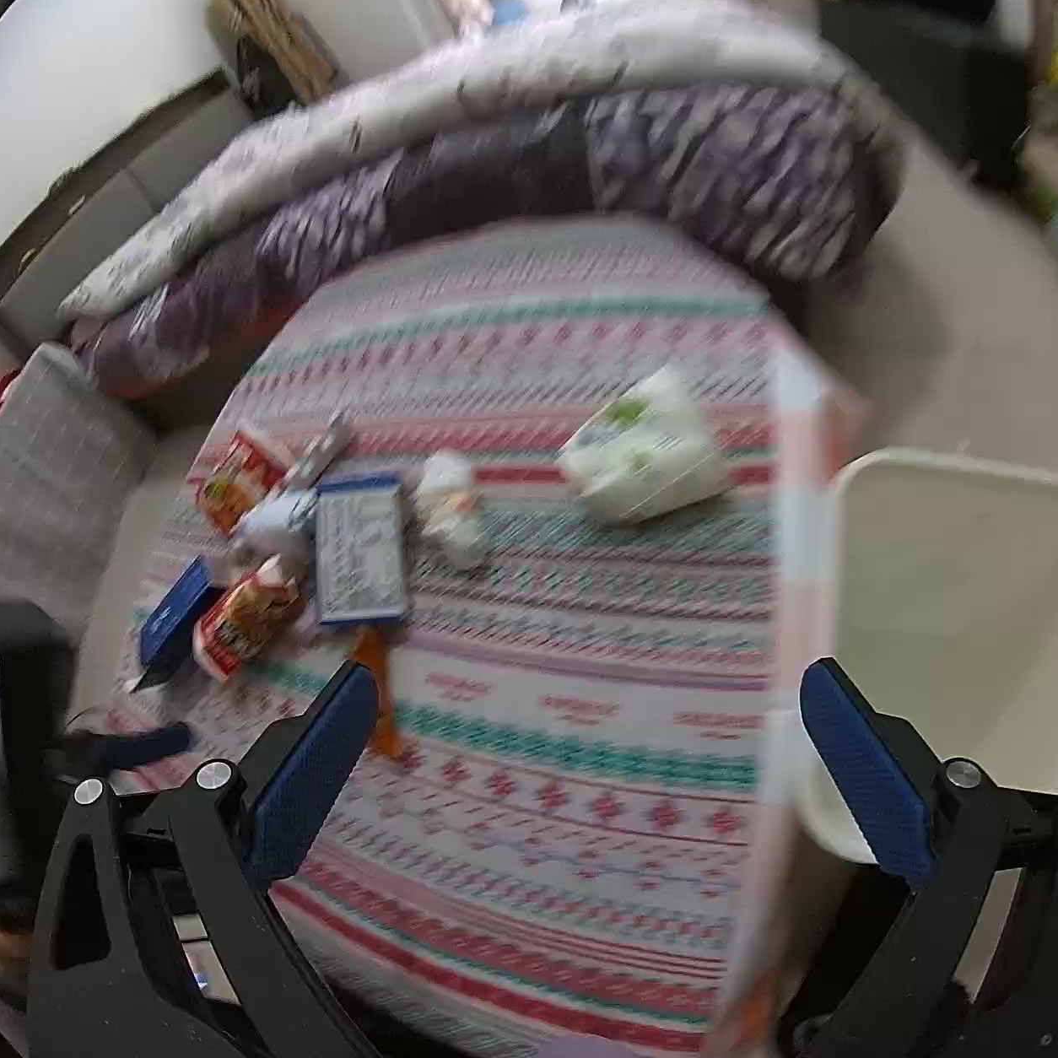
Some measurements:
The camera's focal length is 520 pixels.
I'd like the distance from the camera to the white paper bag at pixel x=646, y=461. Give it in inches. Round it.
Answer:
Close to 11 in.
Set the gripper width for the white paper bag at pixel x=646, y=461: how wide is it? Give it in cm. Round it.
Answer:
8 cm wide.
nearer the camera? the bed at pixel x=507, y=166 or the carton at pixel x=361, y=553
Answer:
the carton
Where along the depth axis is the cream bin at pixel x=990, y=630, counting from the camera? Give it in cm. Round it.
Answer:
Close to 35 cm.
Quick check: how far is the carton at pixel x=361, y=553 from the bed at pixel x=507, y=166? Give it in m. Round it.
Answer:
Somewhere around 0.45 m.
